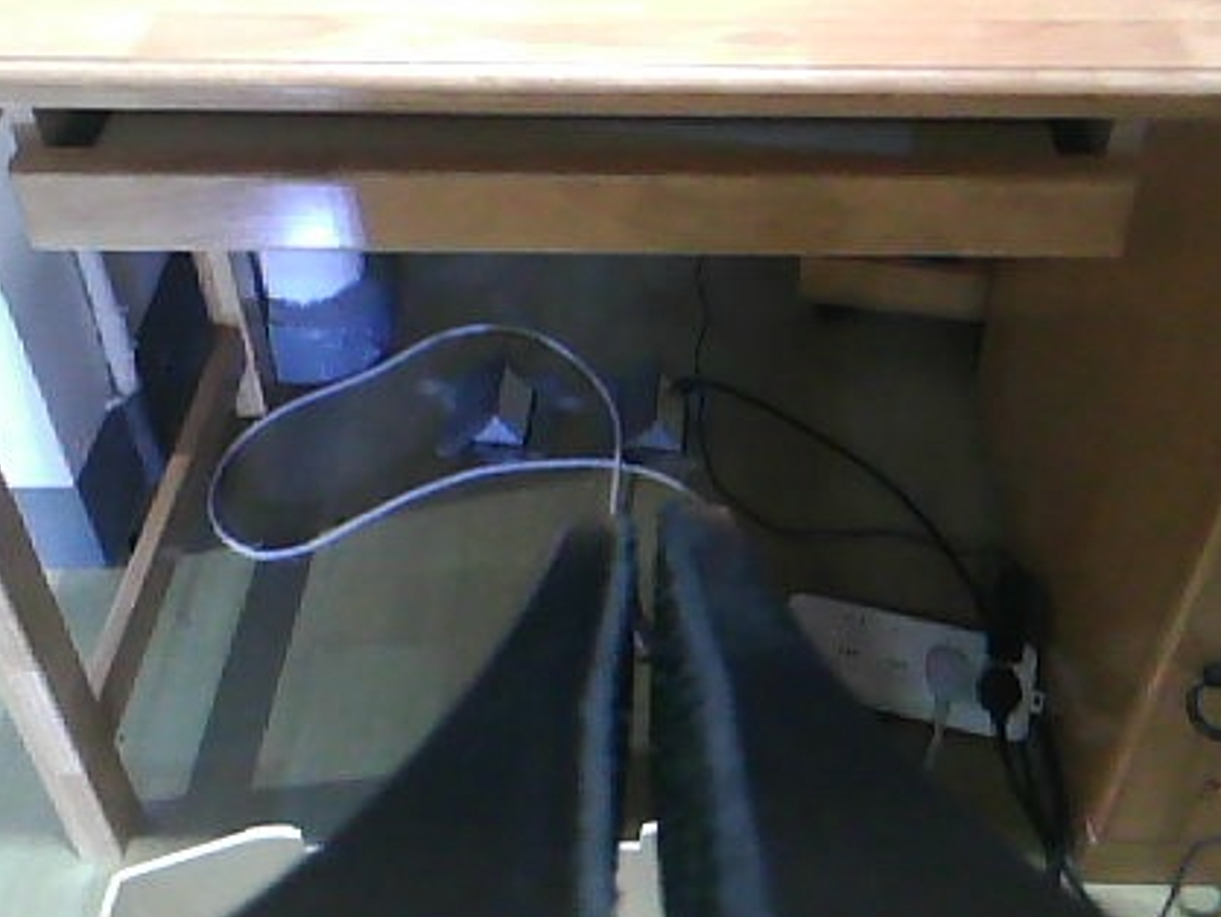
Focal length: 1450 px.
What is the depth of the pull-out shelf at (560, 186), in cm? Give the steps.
Physical size ≈ 52.0 cm
Opposite edges: (13, 183), (1131, 190)
Size in pixels = √((1131 - 13)² + (190 - 183)²) = 1118 px
Distance from the camera = focal length × physical size / size in pixels = 1450 × 52.0 / 1118 = 67.4 cm
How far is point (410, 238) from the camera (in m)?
0.691
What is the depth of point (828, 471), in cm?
143.1
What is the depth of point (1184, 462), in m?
0.889
